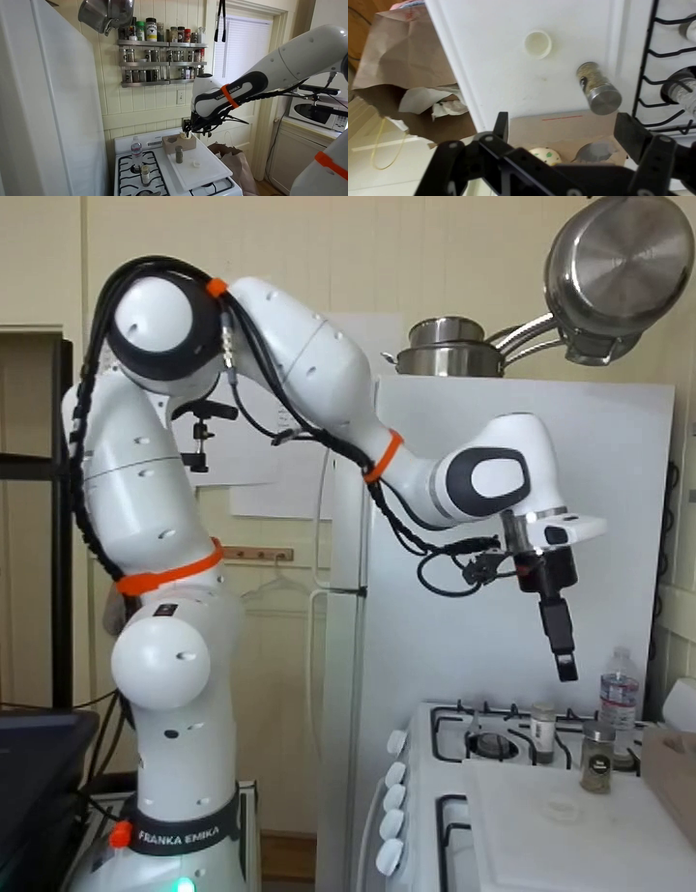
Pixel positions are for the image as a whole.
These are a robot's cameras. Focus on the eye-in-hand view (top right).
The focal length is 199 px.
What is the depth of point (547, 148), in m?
0.36
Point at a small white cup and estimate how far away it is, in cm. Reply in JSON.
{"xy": [538, 44], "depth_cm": 32.4}
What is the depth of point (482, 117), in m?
0.42
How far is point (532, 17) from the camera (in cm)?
30.6
